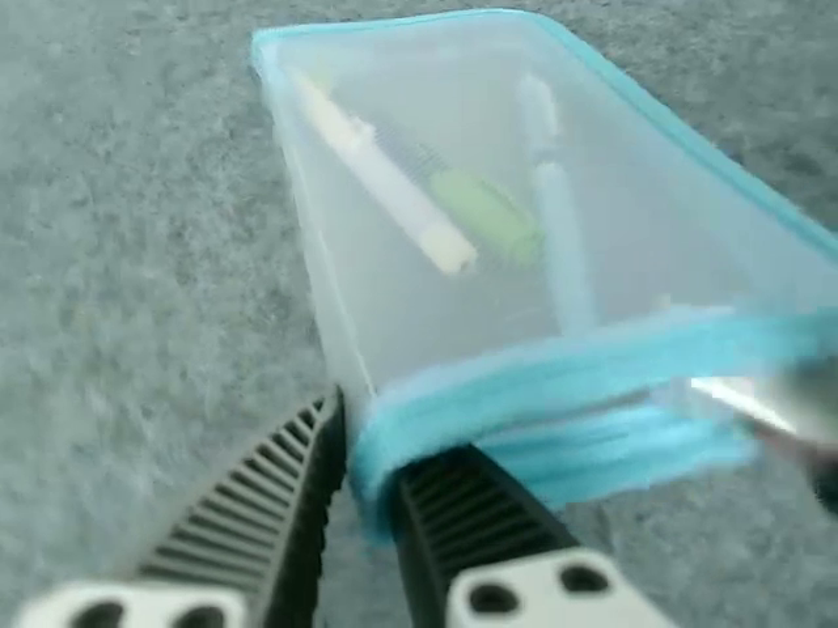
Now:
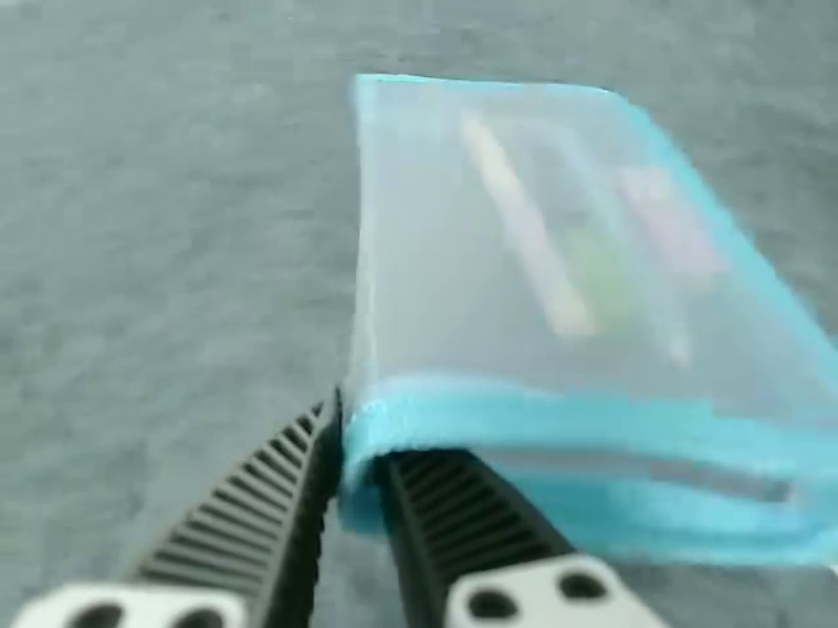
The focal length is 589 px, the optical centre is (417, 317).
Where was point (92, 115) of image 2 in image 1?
out of view
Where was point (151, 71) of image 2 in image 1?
out of view
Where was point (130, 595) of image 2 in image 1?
on the gripper
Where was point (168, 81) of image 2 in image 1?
out of view
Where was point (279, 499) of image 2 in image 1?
on the gripper
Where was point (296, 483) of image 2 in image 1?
on the gripper
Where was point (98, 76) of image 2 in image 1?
out of view
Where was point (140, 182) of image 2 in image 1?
out of view
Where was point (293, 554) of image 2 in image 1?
on the gripper
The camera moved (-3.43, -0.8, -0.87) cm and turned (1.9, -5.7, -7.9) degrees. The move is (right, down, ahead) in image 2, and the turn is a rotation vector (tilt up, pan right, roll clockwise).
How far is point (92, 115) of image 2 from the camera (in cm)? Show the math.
Same point in image 1: out of view, so can't triangulate
Estimated depth: about 28.2 cm
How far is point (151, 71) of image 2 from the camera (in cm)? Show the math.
Same point in image 1: out of view, so can't triangulate
Estimated depth: about 29.5 cm
